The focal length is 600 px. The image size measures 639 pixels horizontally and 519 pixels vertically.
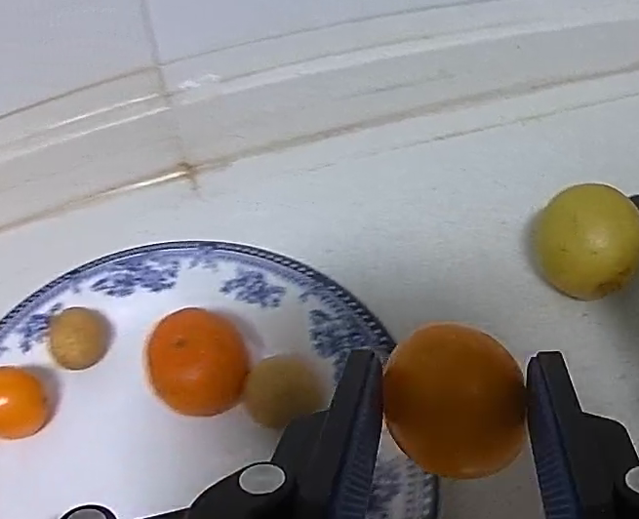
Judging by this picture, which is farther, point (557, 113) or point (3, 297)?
point (557, 113)

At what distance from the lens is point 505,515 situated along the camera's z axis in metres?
0.19

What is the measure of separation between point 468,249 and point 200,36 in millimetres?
180

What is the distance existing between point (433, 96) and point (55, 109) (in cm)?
22.5

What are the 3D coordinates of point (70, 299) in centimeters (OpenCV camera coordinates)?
(-12.1, 2.0, 27.1)

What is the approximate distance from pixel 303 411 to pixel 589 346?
0.394 ft

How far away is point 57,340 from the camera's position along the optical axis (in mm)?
243

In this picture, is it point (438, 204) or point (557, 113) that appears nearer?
point (438, 204)

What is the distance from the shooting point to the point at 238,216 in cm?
31.4

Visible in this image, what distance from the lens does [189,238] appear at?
0.31 m

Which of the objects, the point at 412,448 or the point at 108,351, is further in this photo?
the point at 108,351

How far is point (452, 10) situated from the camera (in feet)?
1.07

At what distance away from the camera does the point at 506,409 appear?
0.11 meters

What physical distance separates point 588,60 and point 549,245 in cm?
19.7

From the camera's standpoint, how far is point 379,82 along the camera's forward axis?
0.34 m

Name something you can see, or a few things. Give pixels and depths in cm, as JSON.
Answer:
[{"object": "blue-patterned plate", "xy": [304, 281], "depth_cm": 25.8}, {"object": "yellow pear", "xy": [592, 241], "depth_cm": 21.9}]

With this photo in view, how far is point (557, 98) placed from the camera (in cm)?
35.4

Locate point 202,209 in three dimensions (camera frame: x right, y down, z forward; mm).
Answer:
(-64, -26, 321)
